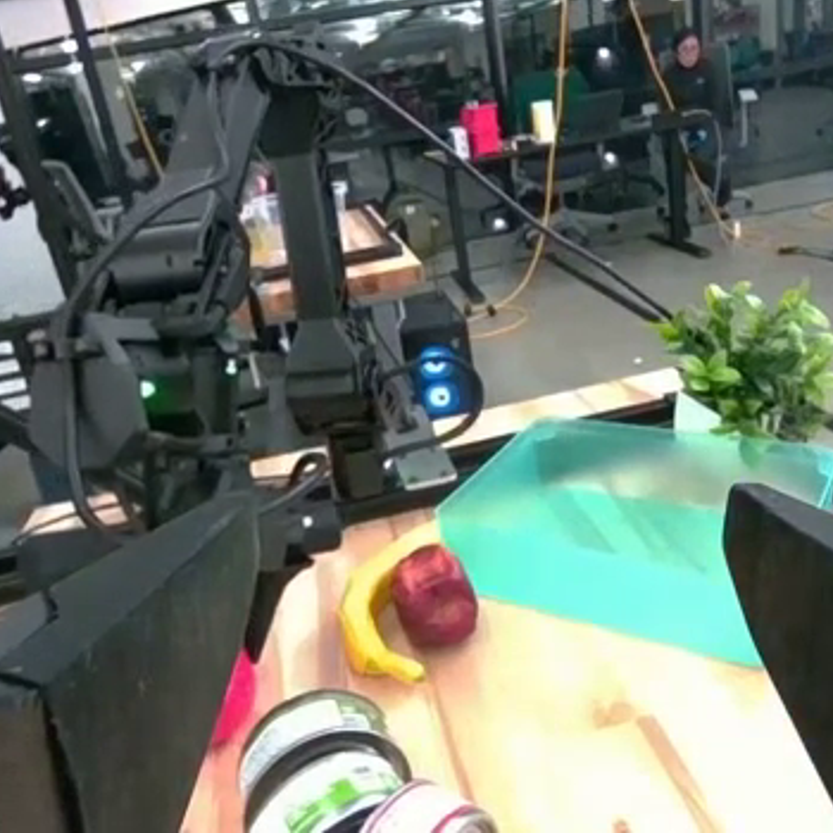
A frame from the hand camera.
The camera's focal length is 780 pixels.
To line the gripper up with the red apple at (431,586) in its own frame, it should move 1.4cm left and 24.7cm down.
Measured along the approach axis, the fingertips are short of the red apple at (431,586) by 34.9cm.
